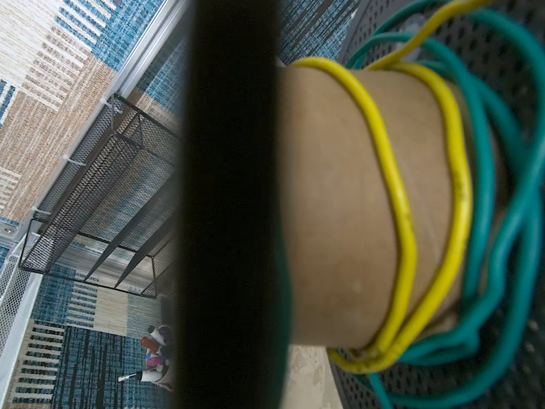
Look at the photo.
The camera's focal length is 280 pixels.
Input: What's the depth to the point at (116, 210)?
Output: 60.9 centimeters from the camera.
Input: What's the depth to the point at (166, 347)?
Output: 49.9 centimeters from the camera.
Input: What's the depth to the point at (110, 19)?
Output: 40.5 centimeters from the camera.
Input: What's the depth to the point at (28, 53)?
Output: 38.1 centimeters from the camera.
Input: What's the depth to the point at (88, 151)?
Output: 47.4 centimeters from the camera.
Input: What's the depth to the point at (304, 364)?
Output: 46.7 centimeters from the camera.
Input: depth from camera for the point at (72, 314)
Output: 56.4 centimeters from the camera.
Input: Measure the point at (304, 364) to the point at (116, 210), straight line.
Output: That's roughly 49.4 centimeters.
